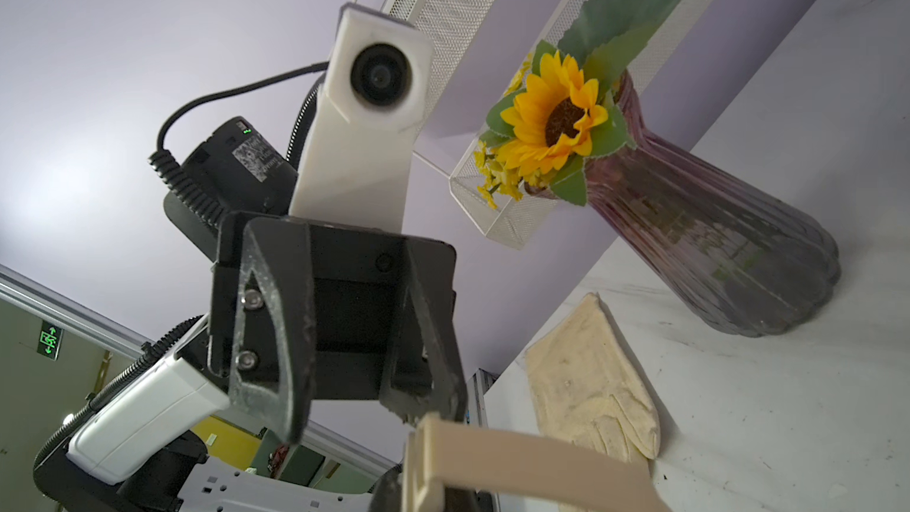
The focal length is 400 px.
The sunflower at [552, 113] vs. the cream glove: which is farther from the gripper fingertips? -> cream glove
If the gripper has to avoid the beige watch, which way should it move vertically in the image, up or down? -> down
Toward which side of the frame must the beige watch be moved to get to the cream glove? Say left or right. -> right
